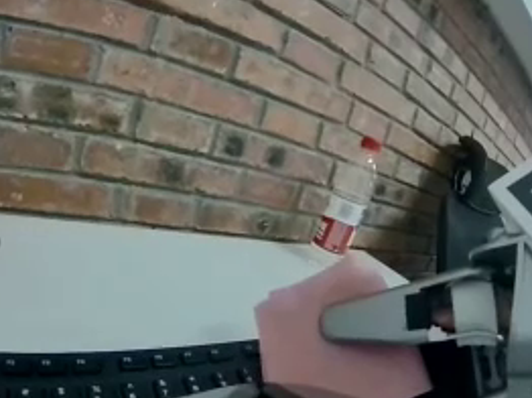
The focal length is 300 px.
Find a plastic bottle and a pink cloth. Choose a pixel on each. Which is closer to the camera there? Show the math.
Plastic bottle: at (354, 177), depth ≈ 46.0 cm
Pink cloth: at (386, 374), depth ≈ 17.3 cm
Compare the depths: 17.3 < 46.0
Closer to the camera: pink cloth
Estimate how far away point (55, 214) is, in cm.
38.2
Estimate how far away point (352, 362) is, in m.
0.185
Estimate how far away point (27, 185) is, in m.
0.349
